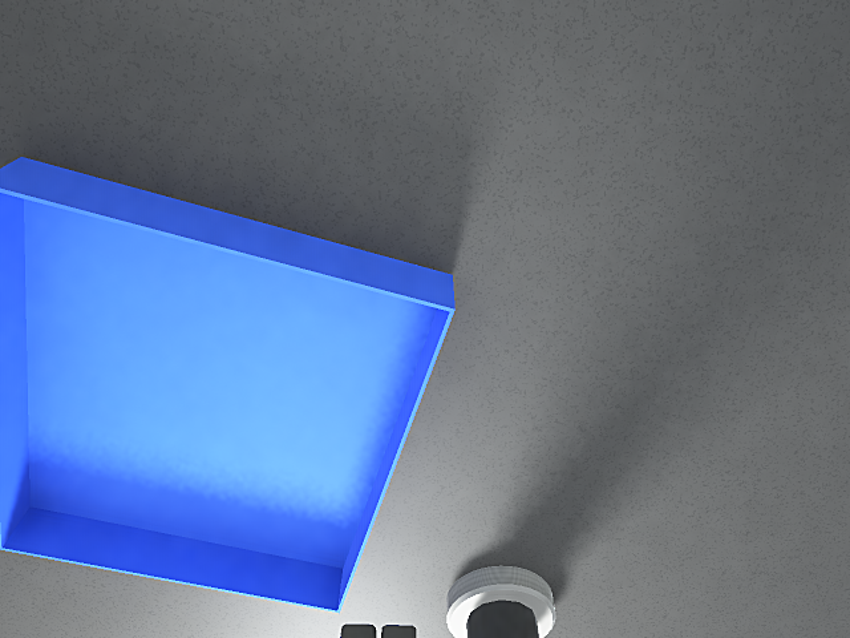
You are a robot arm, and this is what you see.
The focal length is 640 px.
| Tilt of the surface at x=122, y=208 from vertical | 0° |
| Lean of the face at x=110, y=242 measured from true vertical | 90° |
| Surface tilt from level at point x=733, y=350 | 0° |
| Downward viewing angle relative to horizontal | 59° |
